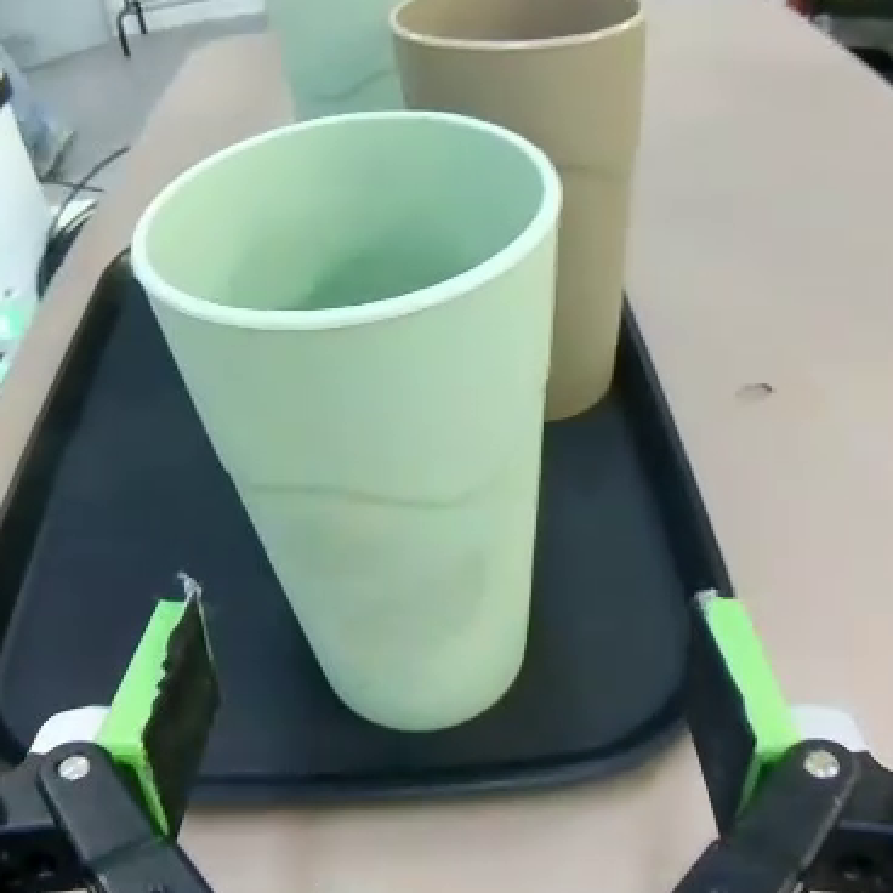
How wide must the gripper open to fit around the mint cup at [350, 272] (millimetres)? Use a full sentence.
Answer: For the mint cup at [350, 272], the width is 73 mm.
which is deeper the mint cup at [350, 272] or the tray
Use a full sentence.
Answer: In terms of distance to the camera, between the mint cup at [350, 272] and the tray the larger belongs to the tray.
